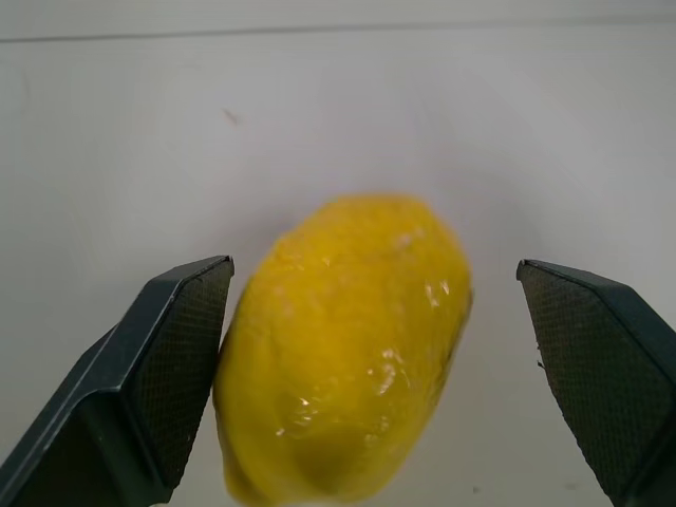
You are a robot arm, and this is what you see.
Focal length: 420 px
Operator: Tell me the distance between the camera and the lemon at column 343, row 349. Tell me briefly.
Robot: Around 6.9cm.
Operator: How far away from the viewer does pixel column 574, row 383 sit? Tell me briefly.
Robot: Somewhere near 7.7cm.
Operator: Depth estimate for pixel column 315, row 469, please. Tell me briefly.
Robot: About 6.8cm from the camera.
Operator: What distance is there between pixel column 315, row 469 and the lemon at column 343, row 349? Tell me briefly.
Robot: Just about 2.0cm.
